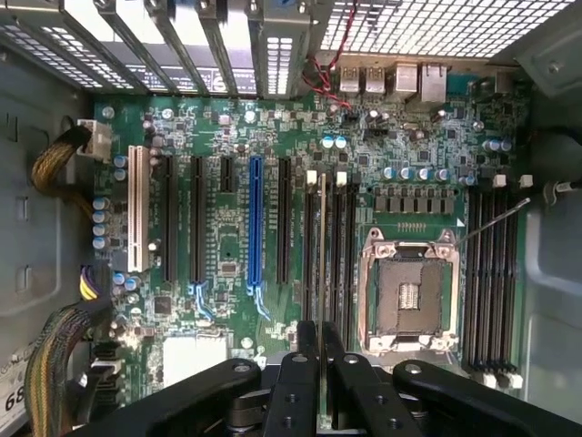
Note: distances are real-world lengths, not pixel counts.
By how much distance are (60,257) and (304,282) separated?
0.162 metres

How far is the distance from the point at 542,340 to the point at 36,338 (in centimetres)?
33.5

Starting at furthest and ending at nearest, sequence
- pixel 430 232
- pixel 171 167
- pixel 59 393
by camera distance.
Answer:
pixel 430 232 > pixel 171 167 > pixel 59 393

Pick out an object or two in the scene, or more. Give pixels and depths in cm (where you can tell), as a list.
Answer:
- open processor socket (409, 291): 26.8 cm
- ram (323, 237)

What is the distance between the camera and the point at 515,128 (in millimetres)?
269

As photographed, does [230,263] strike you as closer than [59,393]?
No

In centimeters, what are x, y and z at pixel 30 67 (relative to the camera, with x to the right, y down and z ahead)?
(-14.3, -8.5, 19.5)

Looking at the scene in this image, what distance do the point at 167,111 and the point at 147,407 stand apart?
0.217 meters

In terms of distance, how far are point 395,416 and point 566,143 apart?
0.245 metres

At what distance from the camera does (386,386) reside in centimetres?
9.0

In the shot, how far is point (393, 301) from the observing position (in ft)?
0.876

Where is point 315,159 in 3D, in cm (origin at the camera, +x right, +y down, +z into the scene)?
(1.8, -4.6, 26.0)

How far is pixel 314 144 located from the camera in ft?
0.854

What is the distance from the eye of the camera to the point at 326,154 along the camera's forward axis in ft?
0.858

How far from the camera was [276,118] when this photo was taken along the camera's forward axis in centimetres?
25.8

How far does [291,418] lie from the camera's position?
0.247ft

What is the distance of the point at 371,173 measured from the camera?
0.264 m

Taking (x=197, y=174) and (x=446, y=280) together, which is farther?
(x=446, y=280)
